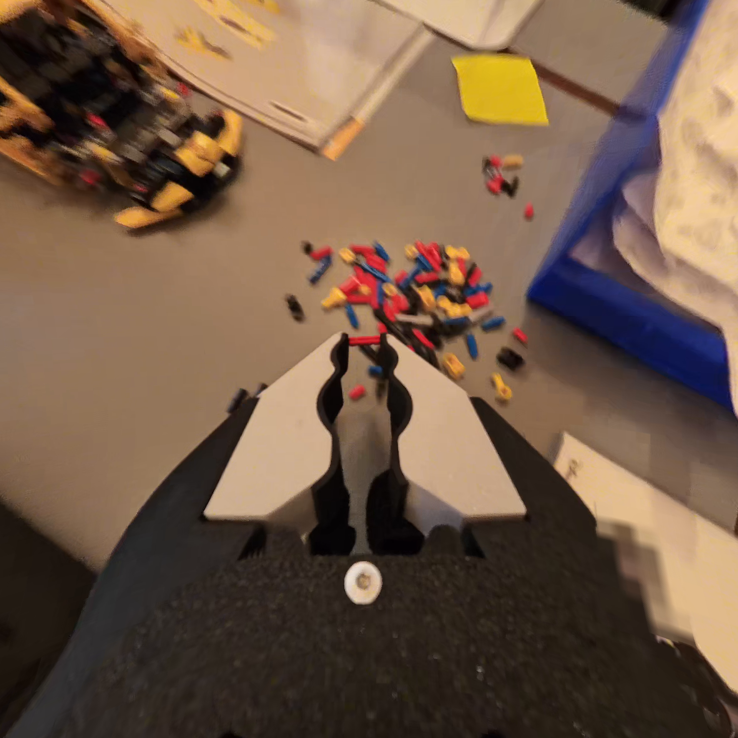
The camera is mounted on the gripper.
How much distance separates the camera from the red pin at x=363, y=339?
0.15 m

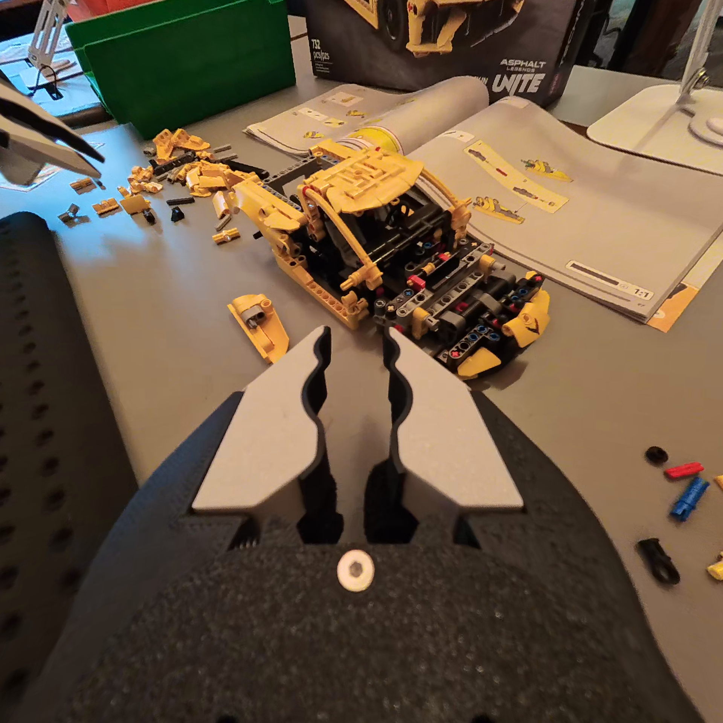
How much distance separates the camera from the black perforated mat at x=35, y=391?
0.19 m

